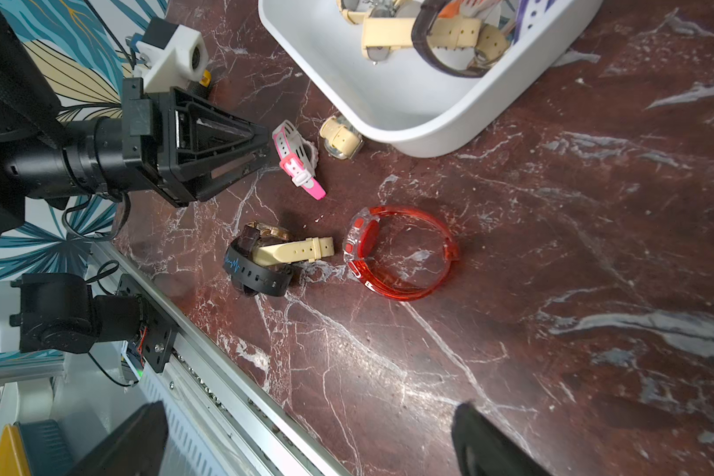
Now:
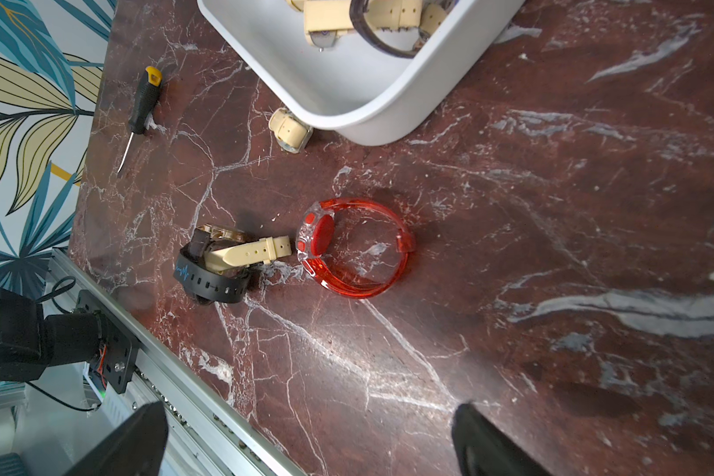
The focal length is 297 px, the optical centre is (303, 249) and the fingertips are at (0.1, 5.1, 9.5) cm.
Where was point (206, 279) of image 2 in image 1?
[256, 272]
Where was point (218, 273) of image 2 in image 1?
[266, 268]
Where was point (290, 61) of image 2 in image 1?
[343, 72]
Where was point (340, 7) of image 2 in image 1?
[400, 26]
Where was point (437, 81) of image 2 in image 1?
[494, 103]
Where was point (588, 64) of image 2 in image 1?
[646, 93]
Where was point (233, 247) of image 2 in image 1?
[282, 244]
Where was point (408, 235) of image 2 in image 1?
[454, 244]
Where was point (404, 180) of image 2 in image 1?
[451, 192]
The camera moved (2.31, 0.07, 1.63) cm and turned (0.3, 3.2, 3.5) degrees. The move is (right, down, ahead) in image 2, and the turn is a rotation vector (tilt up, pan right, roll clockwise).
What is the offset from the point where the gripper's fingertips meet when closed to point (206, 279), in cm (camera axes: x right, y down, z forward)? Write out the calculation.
Same point in image 1: (256, 272)
Lens distortion: small
Corrected for the turn = (256, 272) rotated by (-0.3, -3.2, -3.5) degrees = (240, 277)
Shift in x = 240 - 206 = 34 px
Pixels from centre = 240 - 303 = -63 px
Depth = (focal length * move right - pixels from centre * move ahead) / shift = (297 * 2.31 - (-63) * 1.63) / 34 = (686.07 - (-102.69)) / 34 = 788.76 / 34 = 23.2 cm
Right of the camera: about -7.5 cm
Down from the camera: about 2.2 cm
Offset = (right, down, depth) - fingertips = (-7.5, 2.2, 23.2) - (0.1, 5.1, 9.5) = (-7.6, -2.9, 13.7) cm
Would the fingertips close on that exact spot? no
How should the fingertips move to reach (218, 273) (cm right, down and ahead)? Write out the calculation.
Same point in image 1: (266, 268)
Lens distortion: small
Corrected for the turn = (266, 268) rotated by (-0.3, -3.2, -3.5) degrees = (250, 272)
Shift in x = 250 - 218 = 32 px
Pixels from centre = 250 - 303 = -53 px
Depth = (focal length * move right - pixels from centre * move ahead) / shift = (297 * 2.31 - (-53) * 1.63) / 32 = (686.07 - (-86.39)) / 32 = 772.46 / 32 = 24.1 cm
Right of the camera = (x - centre x) * depth / focal length = (218 - 303) * 24.1 / 297 = -6.9 cm
Down from the camera = (y - centre y) * depth / focal length = (273 - 249) * 24.1 / 297 = 1.9 cm
Offset = (right, down, depth) - fingertips = (-6.9, 1.9, 24.1) - (0.1, 5.1, 9.5) = (-7.0, -3.2, 14.6) cm
Would the fingertips close on that exact spot? no
